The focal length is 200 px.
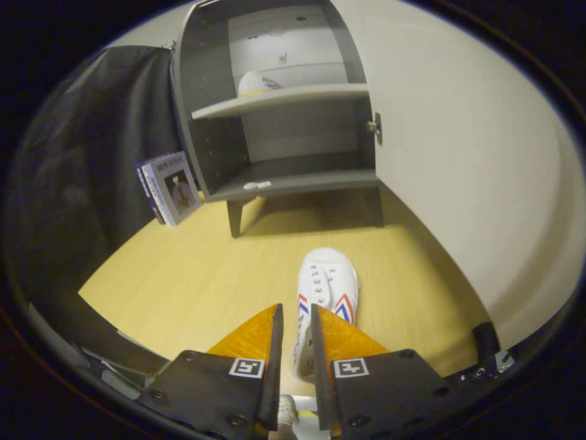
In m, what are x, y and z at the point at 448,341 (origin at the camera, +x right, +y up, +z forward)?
(0.197, -0.176, 0.146)

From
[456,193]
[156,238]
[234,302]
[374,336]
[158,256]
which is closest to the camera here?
[456,193]

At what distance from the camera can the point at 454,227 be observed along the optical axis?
134mm

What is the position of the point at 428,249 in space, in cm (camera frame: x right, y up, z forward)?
(25.5, -6.0, 31.0)

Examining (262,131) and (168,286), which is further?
(262,131)

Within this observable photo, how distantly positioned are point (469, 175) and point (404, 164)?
12.0 centimetres

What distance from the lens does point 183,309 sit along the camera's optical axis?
0.271 meters

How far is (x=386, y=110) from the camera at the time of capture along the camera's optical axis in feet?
0.716

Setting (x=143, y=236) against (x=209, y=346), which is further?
(x=143, y=236)

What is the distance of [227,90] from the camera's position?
16.95 inches

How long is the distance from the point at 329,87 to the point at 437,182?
0.811ft

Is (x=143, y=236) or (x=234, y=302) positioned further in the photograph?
(x=143, y=236)

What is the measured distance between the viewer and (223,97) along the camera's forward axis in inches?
16.16

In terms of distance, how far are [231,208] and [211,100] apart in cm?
30.9

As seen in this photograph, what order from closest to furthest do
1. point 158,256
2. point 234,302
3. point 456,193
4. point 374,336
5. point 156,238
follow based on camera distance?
1. point 456,193
2. point 374,336
3. point 234,302
4. point 158,256
5. point 156,238

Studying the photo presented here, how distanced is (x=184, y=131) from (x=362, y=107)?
0.374 m

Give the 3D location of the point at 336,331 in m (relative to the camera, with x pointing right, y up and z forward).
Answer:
(0.025, -0.076, 0.100)

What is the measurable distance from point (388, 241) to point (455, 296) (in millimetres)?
180

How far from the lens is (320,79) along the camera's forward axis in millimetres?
438

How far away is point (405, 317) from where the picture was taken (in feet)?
0.671

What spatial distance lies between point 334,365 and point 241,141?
611 mm

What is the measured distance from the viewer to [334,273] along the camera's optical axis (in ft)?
0.768

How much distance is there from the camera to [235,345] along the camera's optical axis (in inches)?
3.29
